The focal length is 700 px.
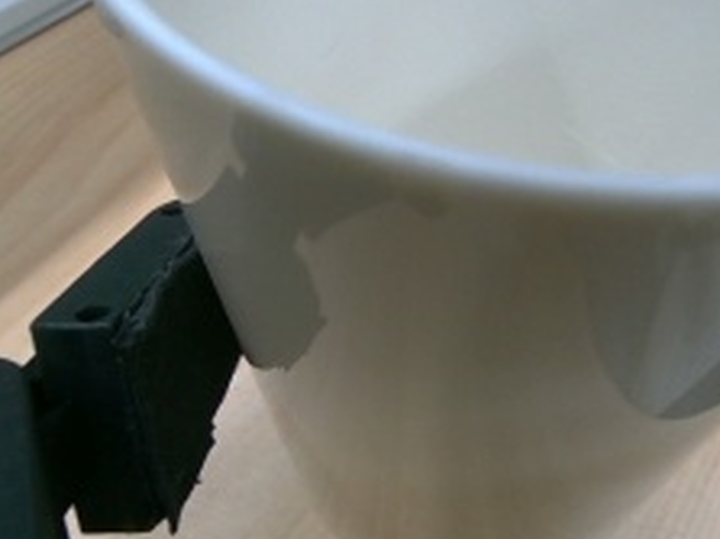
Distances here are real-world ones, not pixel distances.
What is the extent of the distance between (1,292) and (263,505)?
99 mm

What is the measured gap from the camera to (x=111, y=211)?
22.3cm

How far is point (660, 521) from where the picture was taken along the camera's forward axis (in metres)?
0.156

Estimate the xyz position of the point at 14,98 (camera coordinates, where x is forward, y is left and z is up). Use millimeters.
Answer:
(257, 119, 60)

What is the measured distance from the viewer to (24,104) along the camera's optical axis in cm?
25.5

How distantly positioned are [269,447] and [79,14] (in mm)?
203

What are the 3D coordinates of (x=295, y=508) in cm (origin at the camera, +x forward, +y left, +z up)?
(16.5, 1.4, -5.5)

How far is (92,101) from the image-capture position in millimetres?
255

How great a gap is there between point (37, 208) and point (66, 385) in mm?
168

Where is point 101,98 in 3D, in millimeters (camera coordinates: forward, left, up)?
(255, 89, 60)

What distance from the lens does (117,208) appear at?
0.224 m

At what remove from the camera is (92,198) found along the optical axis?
0.743ft

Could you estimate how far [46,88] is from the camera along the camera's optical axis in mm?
260

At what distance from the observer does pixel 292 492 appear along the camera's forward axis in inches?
6.58

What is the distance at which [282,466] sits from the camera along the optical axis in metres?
0.171
